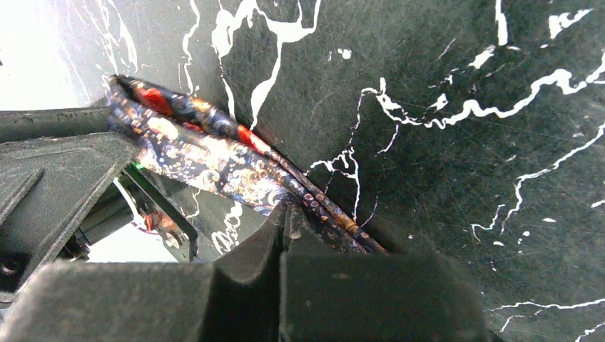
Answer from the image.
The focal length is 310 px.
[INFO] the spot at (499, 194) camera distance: 8.8 centimetres
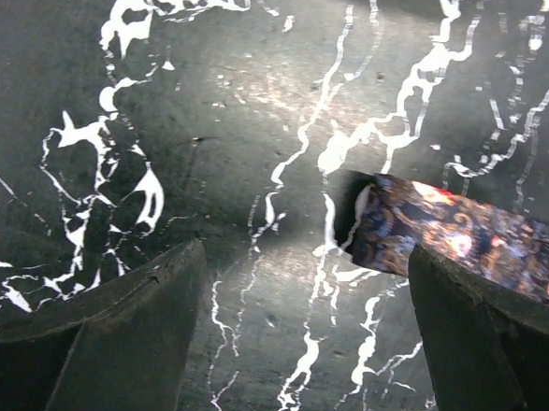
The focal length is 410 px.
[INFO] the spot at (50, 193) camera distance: 17.8 centimetres
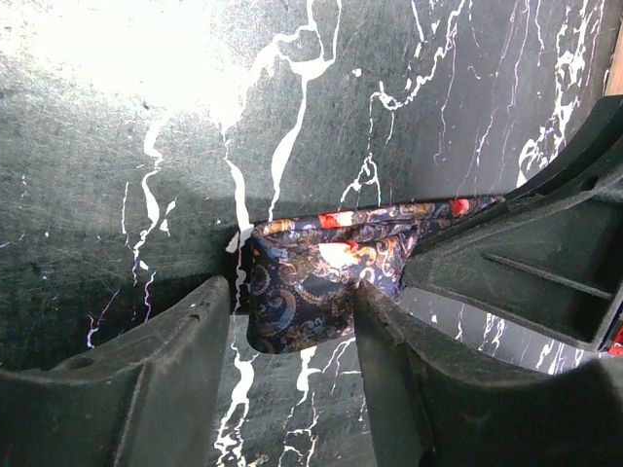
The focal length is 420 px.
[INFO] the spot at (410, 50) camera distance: 18.2 centimetres
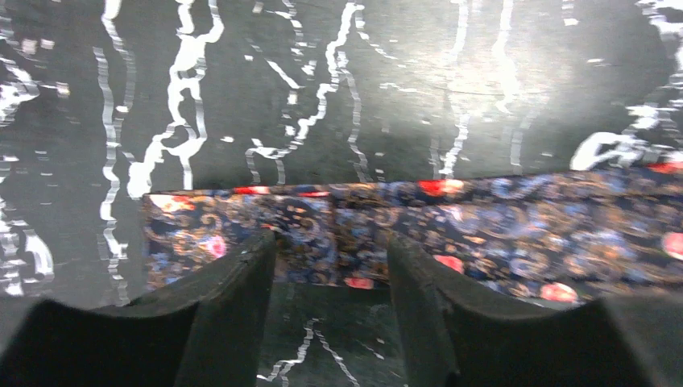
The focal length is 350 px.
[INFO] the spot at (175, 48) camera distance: 16.8 centimetres
